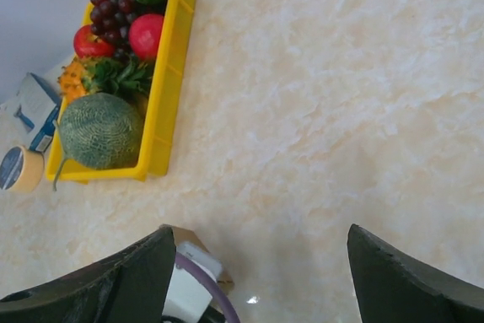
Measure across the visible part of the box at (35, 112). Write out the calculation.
Physical span ≈ 12.1 cm
Edges: (20, 134), (52, 89)
Apparent span = √((52 − 20)² + (134 − 89)²) = 55 px
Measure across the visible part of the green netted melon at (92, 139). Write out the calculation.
Physical span ≈ 10.6 cm
Edges: (80, 98), (102, 169)
Apparent span = √((102 − 80)² + (169 − 98)²) = 74 px
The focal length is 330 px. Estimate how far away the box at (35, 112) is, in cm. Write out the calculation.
Depth = focal length × physical span / apparent span = 330 × 12.1 / 55 = 72.6 cm
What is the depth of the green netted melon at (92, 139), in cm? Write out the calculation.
Depth = focal length × physical span / apparent span = 330 × 10.6 / 74 = 47.3 cm
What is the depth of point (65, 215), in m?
0.623
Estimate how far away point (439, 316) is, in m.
0.071
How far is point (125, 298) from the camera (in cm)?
9.4
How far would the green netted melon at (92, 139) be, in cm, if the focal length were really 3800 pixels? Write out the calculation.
Depth = focal length × physical span / apparent span = 3800 × 10.6 / 74 = 544.3 cm
